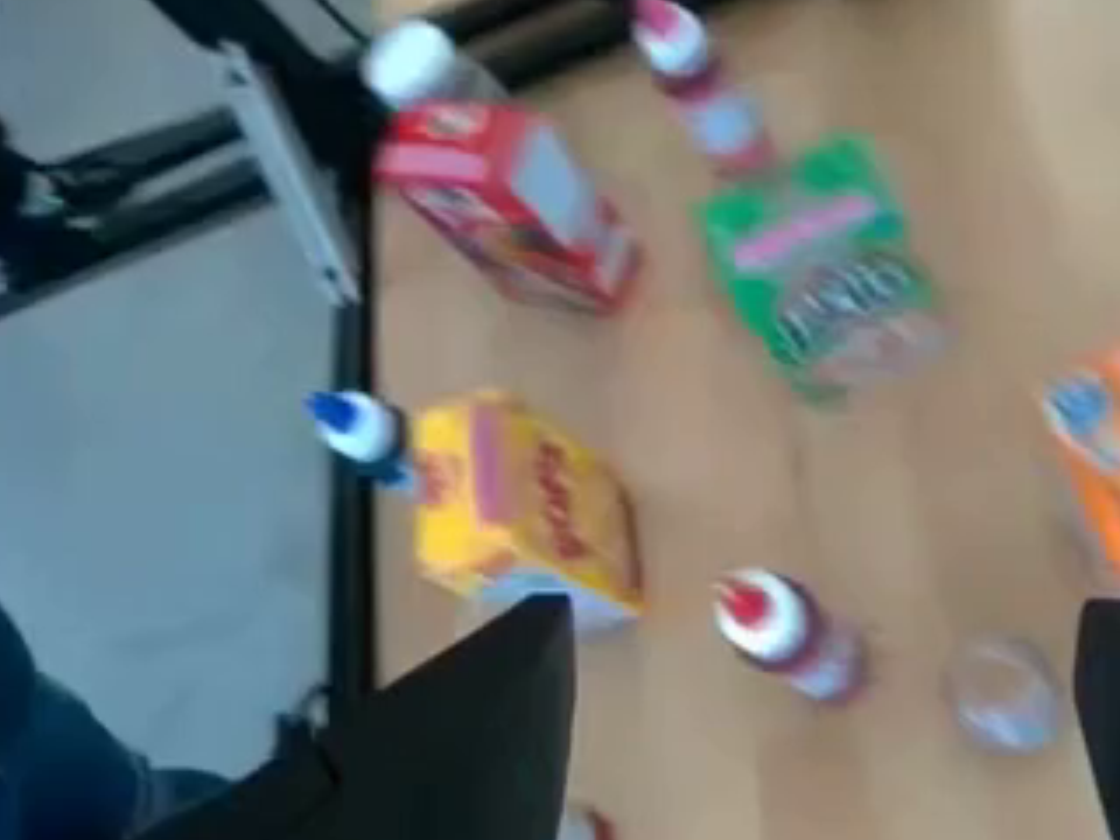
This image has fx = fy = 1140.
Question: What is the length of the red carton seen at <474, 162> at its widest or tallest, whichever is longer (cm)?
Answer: 13.3 centimetres.

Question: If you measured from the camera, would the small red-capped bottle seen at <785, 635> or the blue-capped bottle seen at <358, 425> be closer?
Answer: The small red-capped bottle.

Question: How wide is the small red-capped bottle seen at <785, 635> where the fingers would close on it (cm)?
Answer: 3.1 centimetres.

